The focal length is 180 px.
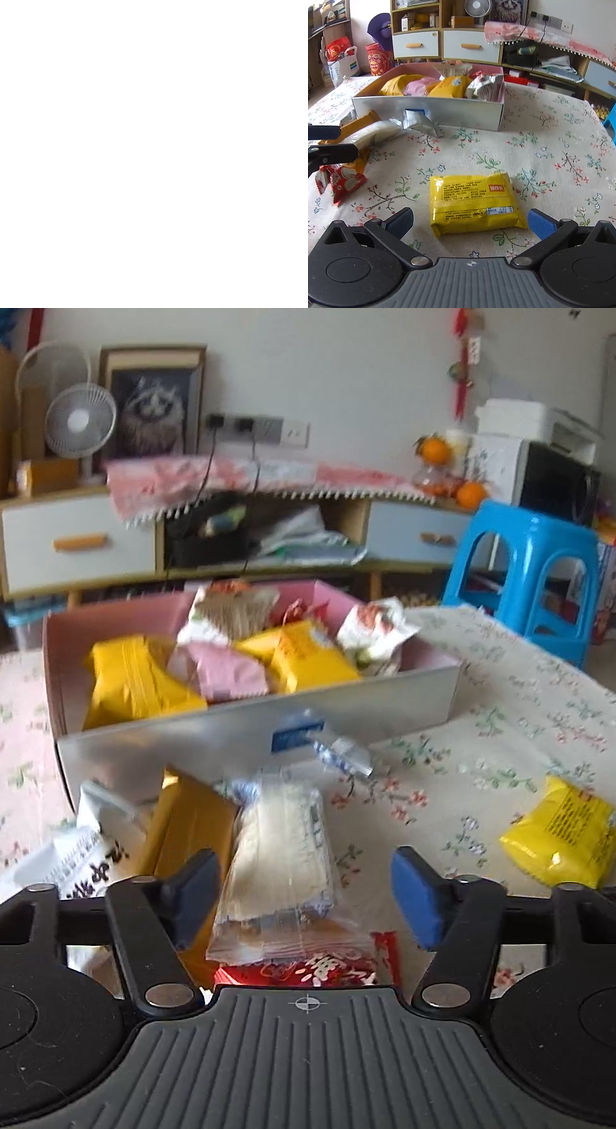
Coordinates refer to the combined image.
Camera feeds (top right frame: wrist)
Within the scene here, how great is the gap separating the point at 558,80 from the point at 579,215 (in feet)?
3.42

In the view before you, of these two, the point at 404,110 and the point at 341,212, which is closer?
the point at 341,212

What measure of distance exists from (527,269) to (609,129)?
1270 mm

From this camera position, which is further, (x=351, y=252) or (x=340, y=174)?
(x=340, y=174)

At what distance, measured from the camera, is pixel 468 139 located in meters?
0.24

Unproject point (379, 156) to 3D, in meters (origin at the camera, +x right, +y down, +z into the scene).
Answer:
(-0.108, 0.002, 0.213)

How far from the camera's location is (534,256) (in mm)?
54

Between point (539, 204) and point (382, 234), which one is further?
point (539, 204)

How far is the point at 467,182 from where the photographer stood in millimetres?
160

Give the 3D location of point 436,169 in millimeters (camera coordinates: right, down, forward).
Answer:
(-29, 17, 199)

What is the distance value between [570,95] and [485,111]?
3.529 ft

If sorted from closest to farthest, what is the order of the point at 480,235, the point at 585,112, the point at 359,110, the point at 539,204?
the point at 480,235, the point at 539,204, the point at 359,110, the point at 585,112

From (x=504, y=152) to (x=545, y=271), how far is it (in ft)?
0.61

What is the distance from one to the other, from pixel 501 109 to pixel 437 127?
93 mm

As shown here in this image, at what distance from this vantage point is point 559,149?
23.0 centimetres

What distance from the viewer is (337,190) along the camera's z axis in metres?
0.15

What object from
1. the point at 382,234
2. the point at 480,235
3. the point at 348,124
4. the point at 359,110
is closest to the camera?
the point at 382,234

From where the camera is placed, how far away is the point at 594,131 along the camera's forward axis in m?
0.28

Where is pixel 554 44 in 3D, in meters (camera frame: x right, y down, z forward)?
(0.527, -0.660, 0.787)

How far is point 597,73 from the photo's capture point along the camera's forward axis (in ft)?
2.53

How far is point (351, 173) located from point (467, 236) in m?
0.14

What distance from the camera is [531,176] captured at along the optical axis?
193 mm

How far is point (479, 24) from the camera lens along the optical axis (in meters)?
0.91
